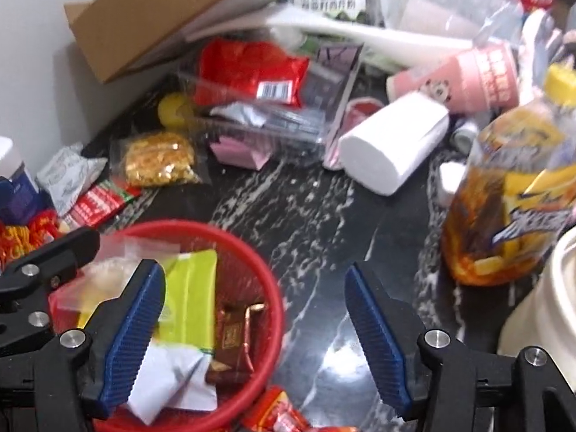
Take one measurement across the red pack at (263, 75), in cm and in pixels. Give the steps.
True size: about 12.9 cm
Endpoints: (198, 71), (303, 79)
Size in pixels = sqrt((303 - 198)^2 + (79 - 71)^2) = 105 px
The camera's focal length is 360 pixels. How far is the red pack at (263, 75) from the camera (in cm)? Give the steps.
Distance = focal length * true size / size in pixels = 360 * 12.9 / 105 = 44.2 cm
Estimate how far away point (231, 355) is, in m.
0.226
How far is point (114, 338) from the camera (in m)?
0.078
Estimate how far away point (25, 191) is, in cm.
34.9
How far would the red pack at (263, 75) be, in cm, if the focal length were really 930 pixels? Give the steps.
Distance = focal length * true size / size in pixels = 930 * 12.9 / 105 = 114.3 cm
